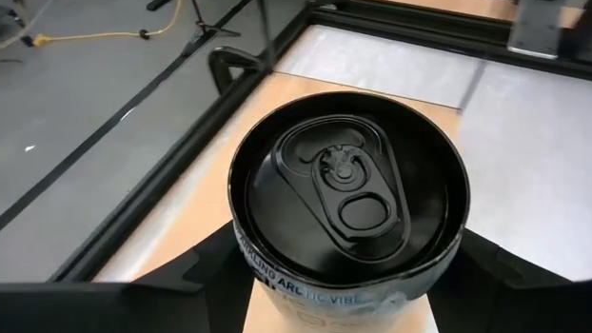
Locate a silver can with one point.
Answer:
(349,180)

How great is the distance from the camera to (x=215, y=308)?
6.4 cm

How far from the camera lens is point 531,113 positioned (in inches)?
13.38

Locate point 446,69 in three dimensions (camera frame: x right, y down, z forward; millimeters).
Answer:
(195, -125, 394)

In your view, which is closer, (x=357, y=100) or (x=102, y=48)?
(x=357, y=100)

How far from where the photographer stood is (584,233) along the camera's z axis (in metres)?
0.257

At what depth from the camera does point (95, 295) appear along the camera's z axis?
0.117 ft

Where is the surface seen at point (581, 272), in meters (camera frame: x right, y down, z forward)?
(0.227, 0.084, 0.239)

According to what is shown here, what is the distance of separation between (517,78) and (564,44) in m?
0.070

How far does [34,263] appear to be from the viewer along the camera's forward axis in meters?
1.193

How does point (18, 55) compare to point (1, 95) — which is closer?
point (1, 95)

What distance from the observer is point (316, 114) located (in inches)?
3.27

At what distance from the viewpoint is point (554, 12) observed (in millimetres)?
415

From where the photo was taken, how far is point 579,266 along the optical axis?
24.2 centimetres

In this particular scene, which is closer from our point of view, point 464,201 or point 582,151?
point 464,201

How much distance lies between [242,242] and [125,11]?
9.555ft

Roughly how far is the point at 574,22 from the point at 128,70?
213.3 cm

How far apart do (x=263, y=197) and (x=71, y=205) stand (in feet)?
5.272
